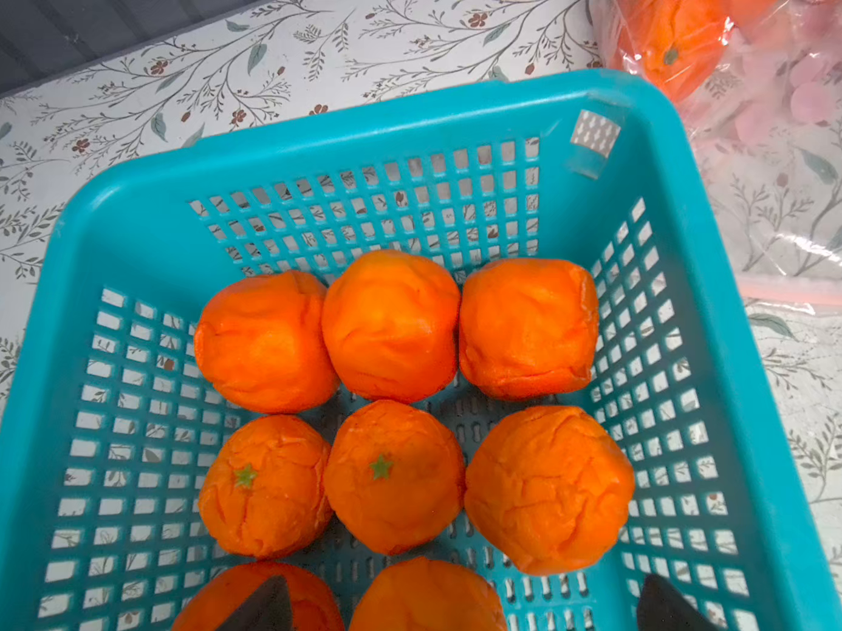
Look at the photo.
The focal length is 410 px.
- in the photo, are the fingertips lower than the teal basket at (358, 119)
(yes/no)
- Yes.
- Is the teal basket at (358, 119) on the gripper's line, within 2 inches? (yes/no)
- No.
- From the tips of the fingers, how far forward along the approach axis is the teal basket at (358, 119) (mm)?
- 131 millimetres.
